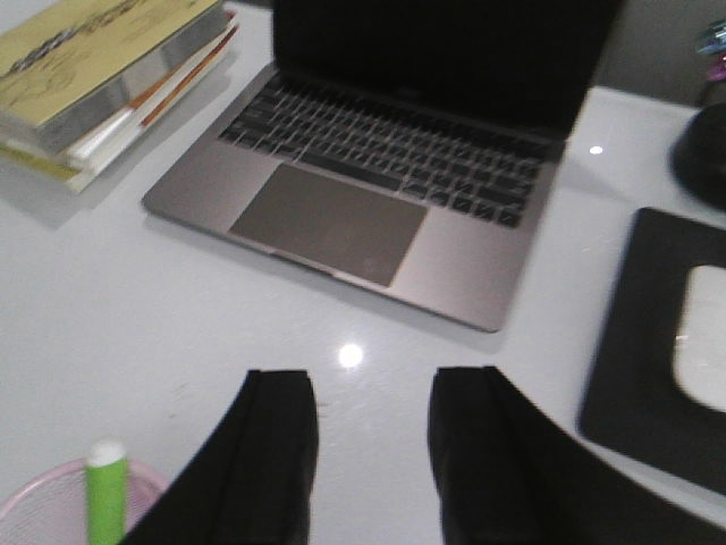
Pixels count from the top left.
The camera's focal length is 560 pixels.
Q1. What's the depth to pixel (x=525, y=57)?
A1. approx. 46.7 centimeters

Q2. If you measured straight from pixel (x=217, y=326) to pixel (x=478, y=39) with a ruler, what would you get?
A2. approx. 31.6 centimeters

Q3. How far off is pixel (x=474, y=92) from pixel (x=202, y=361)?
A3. approx. 32.8 centimeters

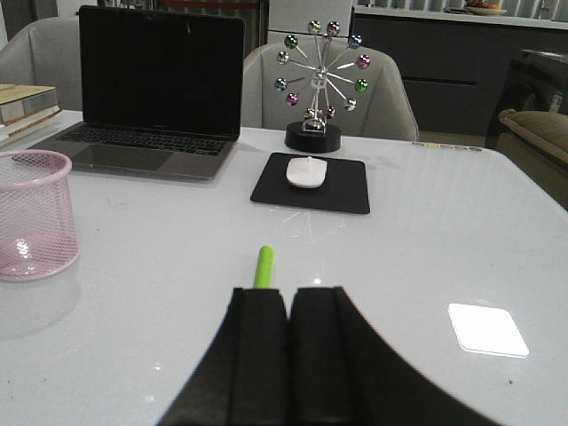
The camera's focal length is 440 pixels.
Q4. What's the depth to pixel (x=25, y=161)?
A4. approx. 44.1 centimeters

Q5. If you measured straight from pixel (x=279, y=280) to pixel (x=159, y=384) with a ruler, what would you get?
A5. approx. 15.6 centimeters

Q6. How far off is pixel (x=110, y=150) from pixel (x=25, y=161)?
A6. approx. 26.8 centimeters

